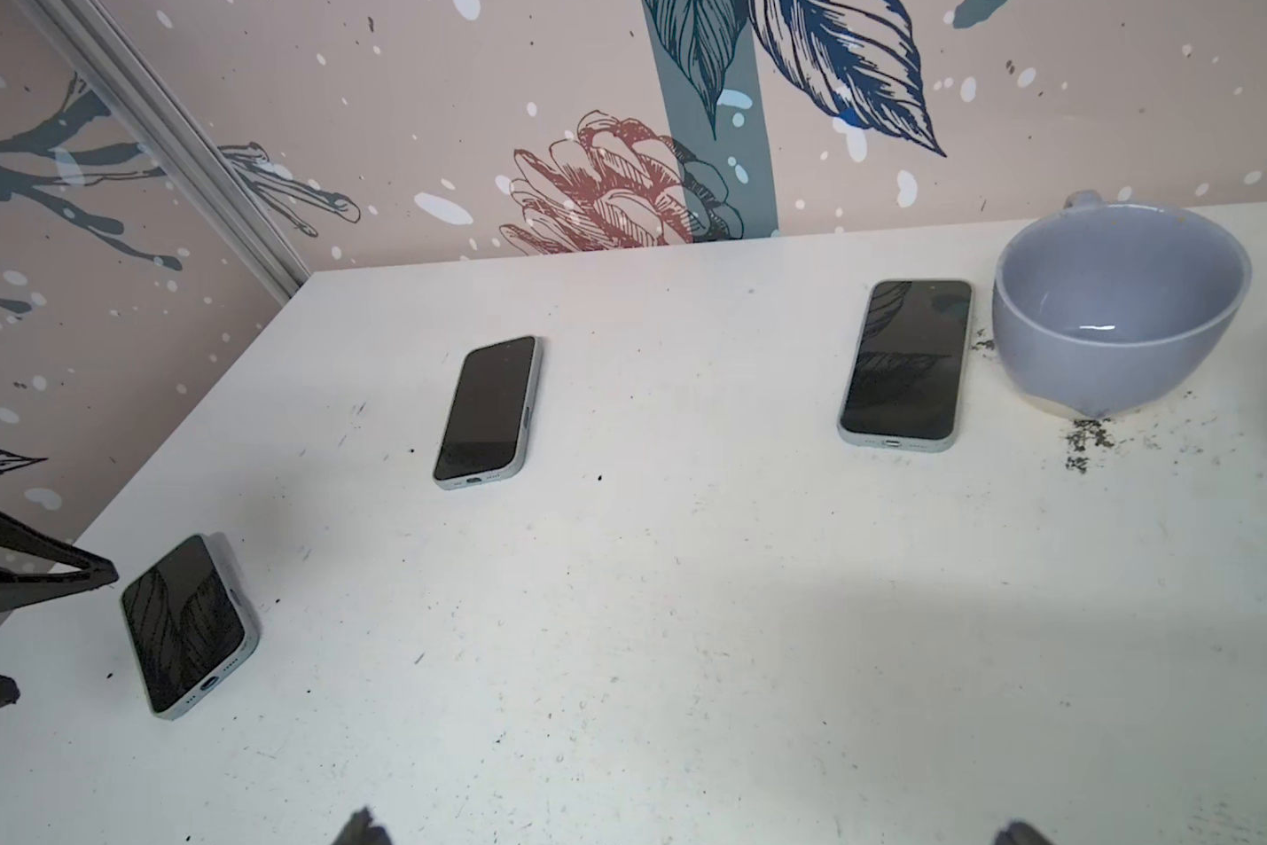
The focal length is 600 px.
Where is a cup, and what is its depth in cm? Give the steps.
Pixel: (1122, 282)
Edges: (1095, 418), (1137, 204)
Size in the image = sqrt((1137 - 1095)^2 + (418 - 204)^2) = 218 px
True size: about 12.4 cm
Depth = focal length * true size / size in the image = 600 * 12.4 / 218 = 34.1 cm
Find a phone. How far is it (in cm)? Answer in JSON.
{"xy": [483, 448], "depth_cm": 47.0}
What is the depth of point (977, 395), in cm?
39.7
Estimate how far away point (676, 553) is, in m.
0.384
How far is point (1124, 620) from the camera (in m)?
0.298
